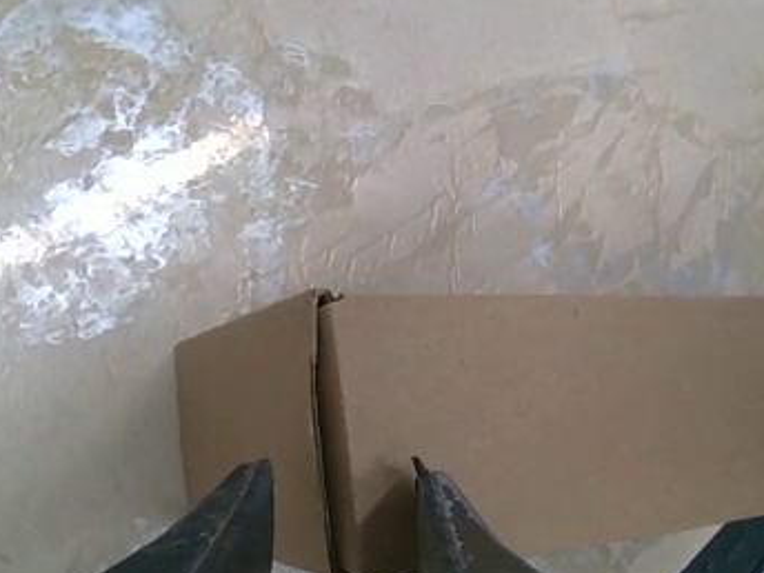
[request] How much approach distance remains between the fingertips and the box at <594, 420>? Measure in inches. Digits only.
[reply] 0.9
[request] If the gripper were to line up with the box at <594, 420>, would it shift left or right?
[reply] right
